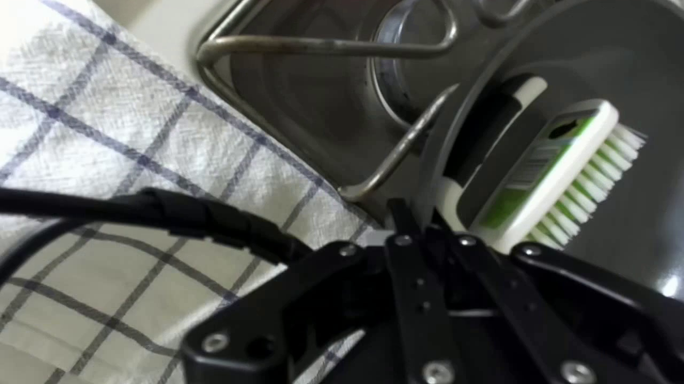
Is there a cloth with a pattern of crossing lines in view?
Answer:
Yes, there is.
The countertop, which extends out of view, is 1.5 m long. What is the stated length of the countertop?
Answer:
1.5 m.
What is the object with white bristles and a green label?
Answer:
It is a scrubbing brush.
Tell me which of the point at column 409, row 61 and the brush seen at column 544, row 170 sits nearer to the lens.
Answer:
The brush seen at column 544, row 170.
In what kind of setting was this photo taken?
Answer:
At a kitchen sink.
